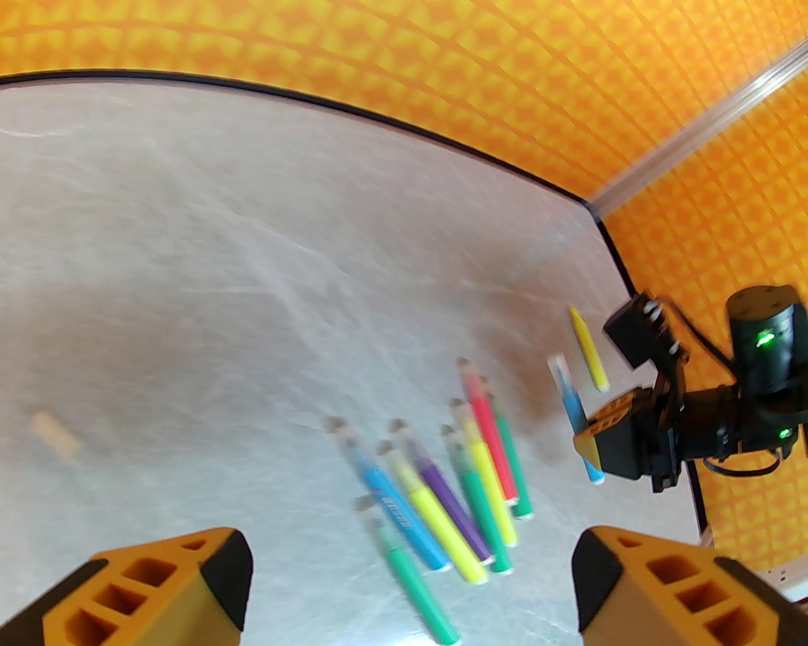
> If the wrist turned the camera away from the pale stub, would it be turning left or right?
Right.
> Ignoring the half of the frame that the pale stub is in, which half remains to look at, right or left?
Right.
